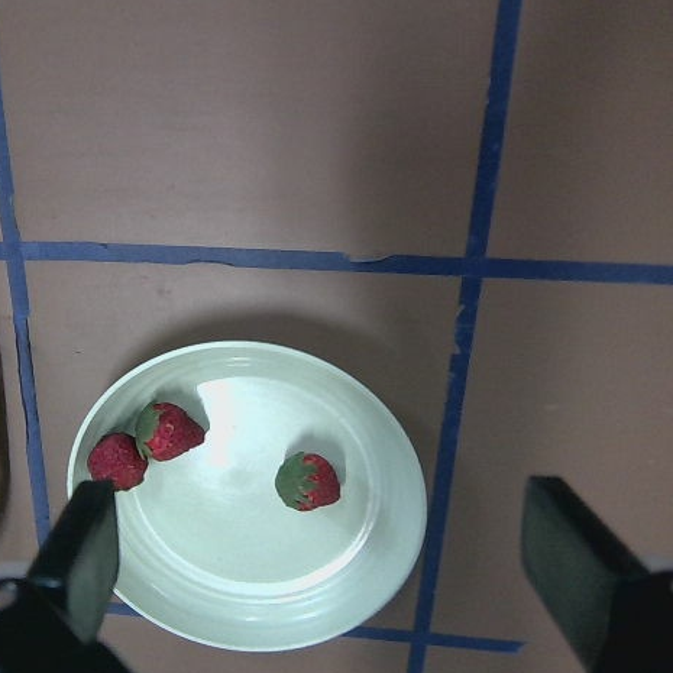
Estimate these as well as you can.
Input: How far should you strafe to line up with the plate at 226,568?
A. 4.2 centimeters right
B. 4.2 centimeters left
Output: B
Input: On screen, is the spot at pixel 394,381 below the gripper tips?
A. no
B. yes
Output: A
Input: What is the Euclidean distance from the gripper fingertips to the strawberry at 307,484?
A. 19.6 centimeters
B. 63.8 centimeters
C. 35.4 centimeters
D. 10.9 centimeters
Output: A
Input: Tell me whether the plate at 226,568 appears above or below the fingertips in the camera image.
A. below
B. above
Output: A
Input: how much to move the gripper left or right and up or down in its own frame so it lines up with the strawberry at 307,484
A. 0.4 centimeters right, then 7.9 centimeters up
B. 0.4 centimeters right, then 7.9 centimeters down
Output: B
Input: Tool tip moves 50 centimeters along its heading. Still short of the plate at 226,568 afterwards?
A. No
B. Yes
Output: A
